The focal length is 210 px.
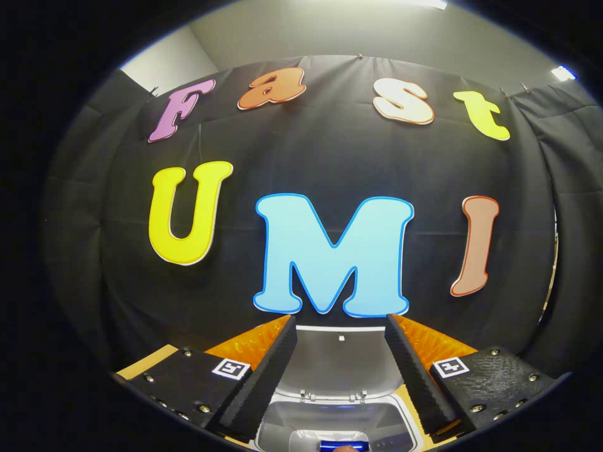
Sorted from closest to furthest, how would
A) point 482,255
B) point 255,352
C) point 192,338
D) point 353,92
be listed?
point 255,352, point 482,255, point 353,92, point 192,338

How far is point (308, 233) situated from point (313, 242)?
22mm

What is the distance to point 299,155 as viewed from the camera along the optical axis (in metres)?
0.425

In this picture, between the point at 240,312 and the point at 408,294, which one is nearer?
the point at 408,294

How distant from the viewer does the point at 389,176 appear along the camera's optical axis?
0.385 m

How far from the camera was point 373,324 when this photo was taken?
37.3cm

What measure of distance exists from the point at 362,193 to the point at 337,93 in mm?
336

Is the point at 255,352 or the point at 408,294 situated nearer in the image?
the point at 255,352

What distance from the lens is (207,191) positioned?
1.496 ft

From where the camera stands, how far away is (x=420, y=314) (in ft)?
1.207

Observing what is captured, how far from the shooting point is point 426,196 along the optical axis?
1.202ft

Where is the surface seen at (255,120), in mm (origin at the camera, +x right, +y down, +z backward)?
(-136, -317, -461)

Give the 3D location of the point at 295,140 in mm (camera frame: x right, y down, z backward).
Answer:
(-22, -224, -431)

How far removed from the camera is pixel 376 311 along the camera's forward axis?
14.20 inches

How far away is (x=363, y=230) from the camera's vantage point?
37.7 cm

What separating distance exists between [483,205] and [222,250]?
2.124 feet

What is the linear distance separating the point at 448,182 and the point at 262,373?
494 millimetres

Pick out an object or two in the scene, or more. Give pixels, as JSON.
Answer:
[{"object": "pop can", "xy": [343, 444]}, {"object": "lid", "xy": [338, 364]}]
